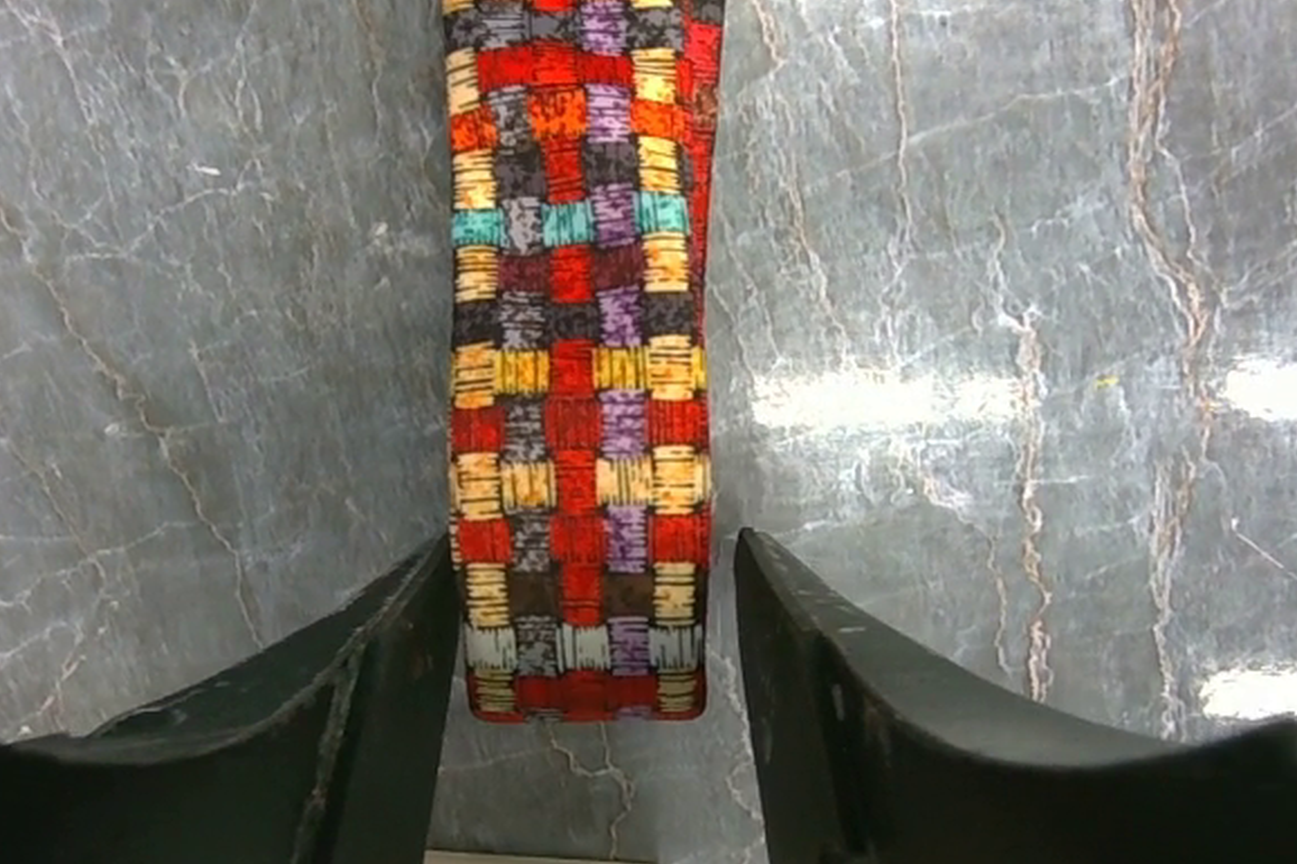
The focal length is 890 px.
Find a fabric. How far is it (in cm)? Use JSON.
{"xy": [582, 5], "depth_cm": 11.7}
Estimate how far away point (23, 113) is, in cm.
13.5
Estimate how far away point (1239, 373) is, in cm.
15.1
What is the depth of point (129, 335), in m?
0.145
